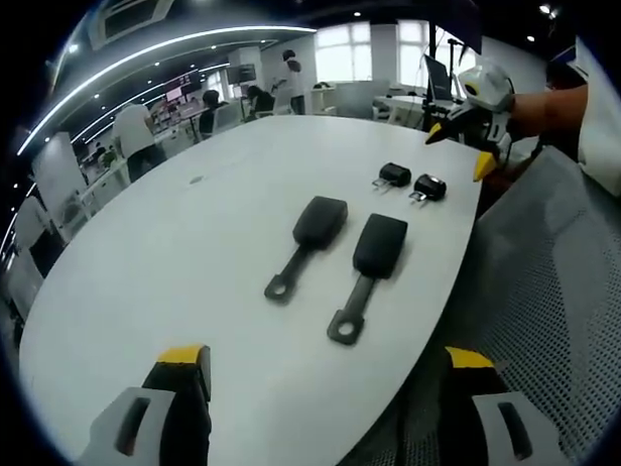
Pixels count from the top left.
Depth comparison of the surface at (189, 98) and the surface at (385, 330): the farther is the surface at (189, 98).
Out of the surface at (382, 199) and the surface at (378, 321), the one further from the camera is the surface at (382, 199).
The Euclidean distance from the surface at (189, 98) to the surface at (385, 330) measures 470.6 cm.
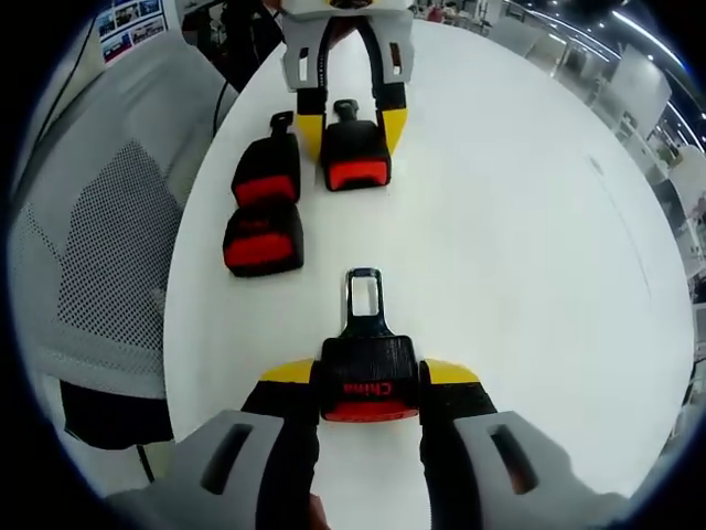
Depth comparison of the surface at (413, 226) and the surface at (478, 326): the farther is the surface at (413, 226).
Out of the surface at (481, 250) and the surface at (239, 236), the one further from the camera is the surface at (481, 250).
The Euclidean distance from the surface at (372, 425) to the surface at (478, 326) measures 9.5 cm.
